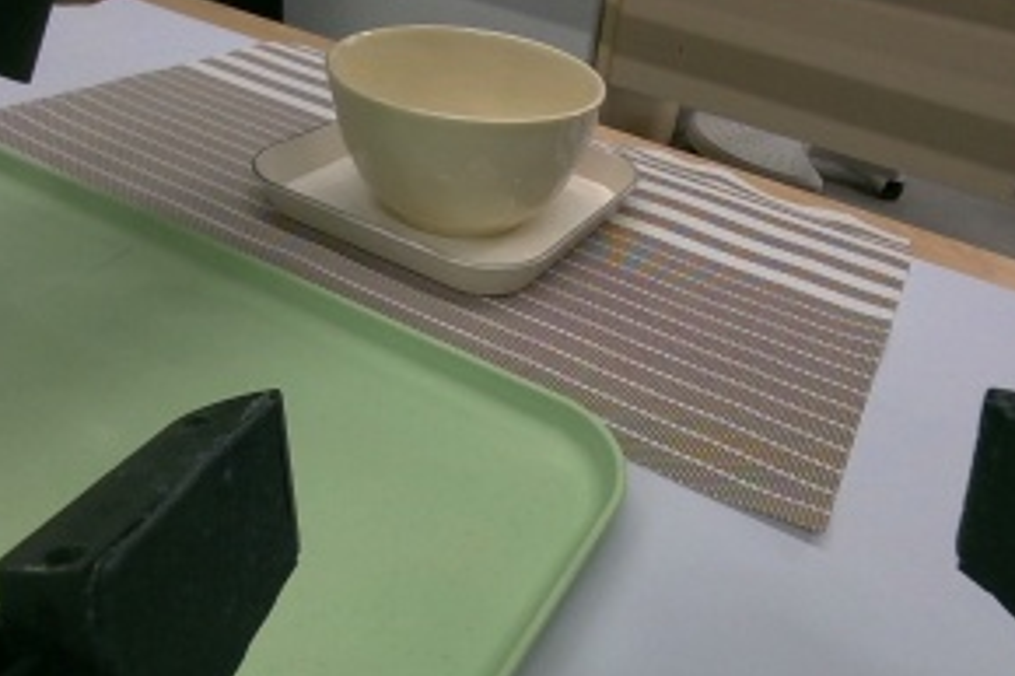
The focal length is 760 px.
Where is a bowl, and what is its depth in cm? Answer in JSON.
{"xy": [467, 183], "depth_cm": 30.8}
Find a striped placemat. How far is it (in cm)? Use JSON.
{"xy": [705, 323], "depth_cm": 32.4}
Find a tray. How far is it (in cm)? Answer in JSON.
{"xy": [50, 320], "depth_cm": 26.3}
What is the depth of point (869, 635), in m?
0.211
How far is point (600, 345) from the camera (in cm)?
30.1
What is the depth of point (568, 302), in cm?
32.2
